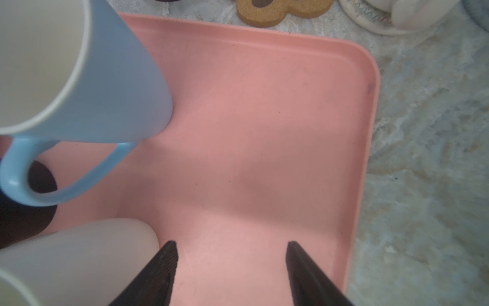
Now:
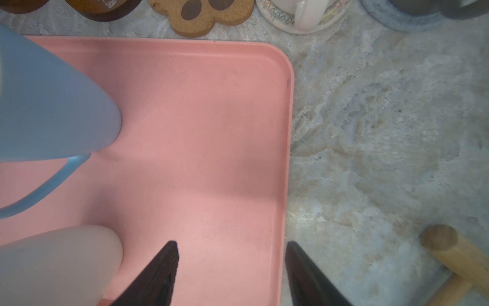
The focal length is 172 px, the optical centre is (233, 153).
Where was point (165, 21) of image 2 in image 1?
[231, 6]
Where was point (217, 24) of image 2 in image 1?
[289, 15]
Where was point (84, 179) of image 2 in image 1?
[126, 168]
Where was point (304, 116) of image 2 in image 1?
[381, 129]
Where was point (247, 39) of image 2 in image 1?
[323, 35]
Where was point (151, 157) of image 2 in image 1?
[201, 153]
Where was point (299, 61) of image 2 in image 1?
[382, 65]
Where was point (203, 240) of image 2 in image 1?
[250, 252]
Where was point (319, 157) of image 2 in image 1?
[395, 177]
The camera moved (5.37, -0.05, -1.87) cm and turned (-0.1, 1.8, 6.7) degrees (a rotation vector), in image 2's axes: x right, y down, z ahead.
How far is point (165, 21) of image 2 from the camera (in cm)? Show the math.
Match in image 1: (231, 6)
Lens distortion: small, but non-square pixels can throw off triangulation
Depth by eye ~ 19.9 cm
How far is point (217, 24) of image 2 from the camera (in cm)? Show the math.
Match in image 1: (289, 15)
Lens distortion: small, but non-square pixels can throw off triangulation
Depth by eye ~ 19.3 cm
